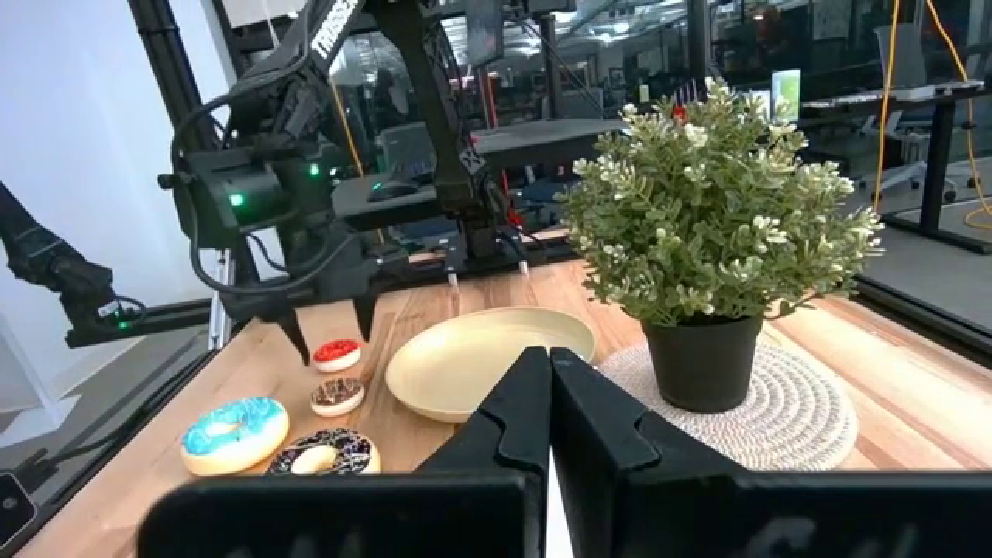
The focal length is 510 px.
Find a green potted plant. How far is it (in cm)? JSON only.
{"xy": [715, 237], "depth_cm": 29.5}
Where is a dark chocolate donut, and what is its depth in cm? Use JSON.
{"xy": [352, 447], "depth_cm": 36.5}
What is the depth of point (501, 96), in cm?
319.1
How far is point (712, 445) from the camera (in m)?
0.342
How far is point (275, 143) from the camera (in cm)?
42.6
